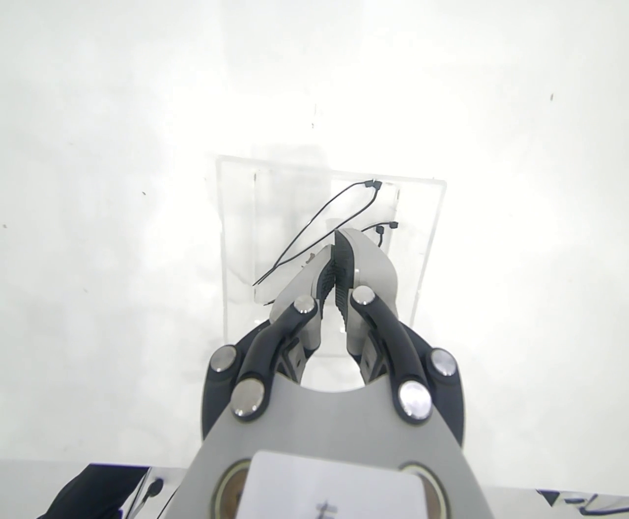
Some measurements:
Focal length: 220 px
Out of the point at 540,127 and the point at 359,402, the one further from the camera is the point at 540,127.
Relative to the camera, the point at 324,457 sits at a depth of 1.9 inches.
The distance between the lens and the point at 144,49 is 4.1 inches.
